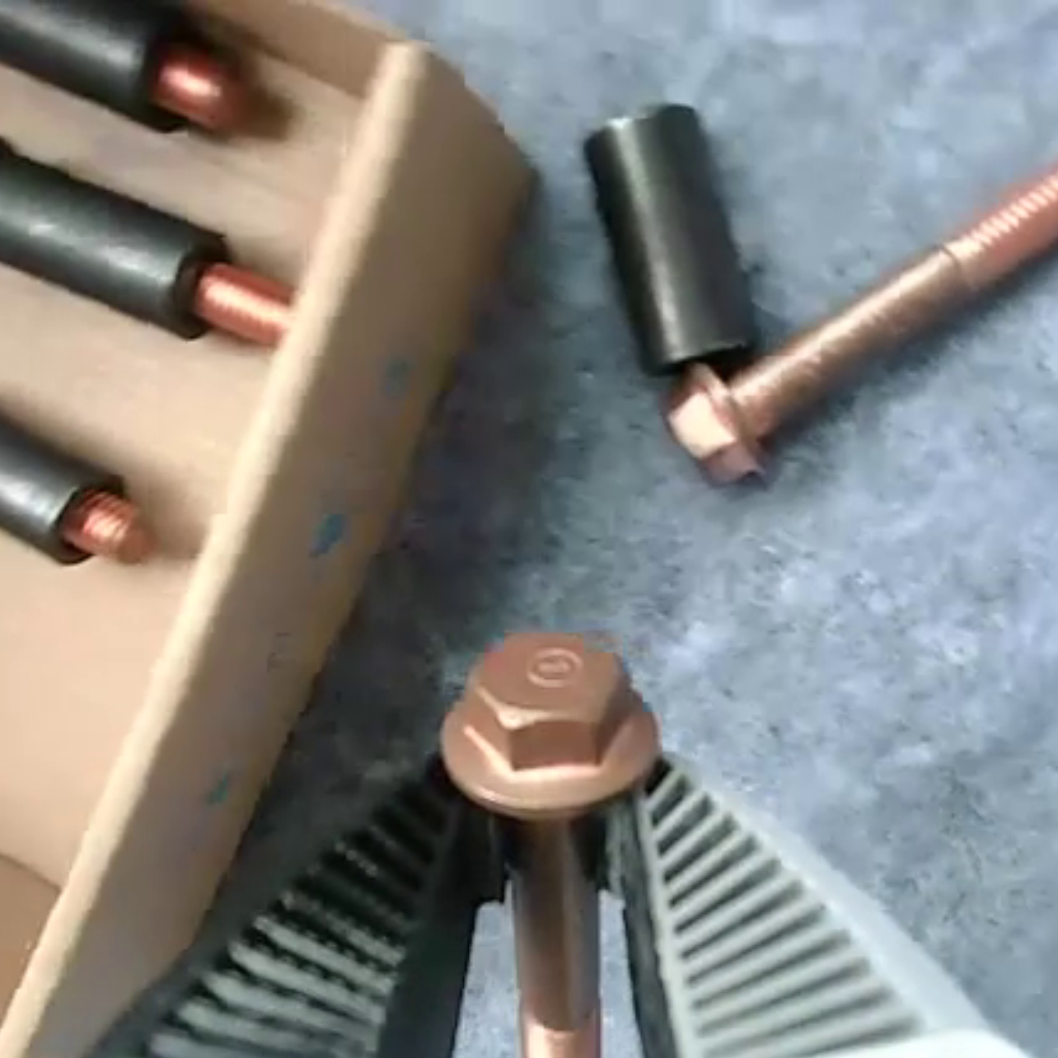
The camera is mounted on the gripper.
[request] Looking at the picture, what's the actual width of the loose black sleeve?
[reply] 0.7 inches
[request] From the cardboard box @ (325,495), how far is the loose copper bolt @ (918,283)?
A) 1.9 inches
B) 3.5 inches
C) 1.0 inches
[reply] B
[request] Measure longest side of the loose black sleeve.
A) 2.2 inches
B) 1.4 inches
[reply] B
